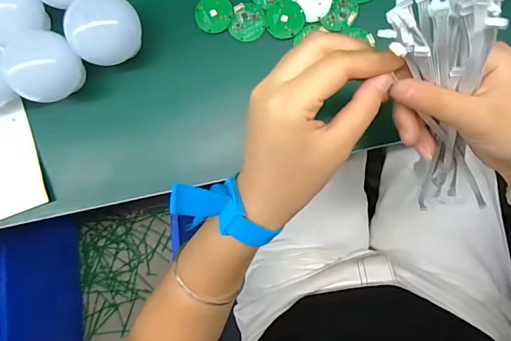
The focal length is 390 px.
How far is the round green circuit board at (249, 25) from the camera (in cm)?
36.0
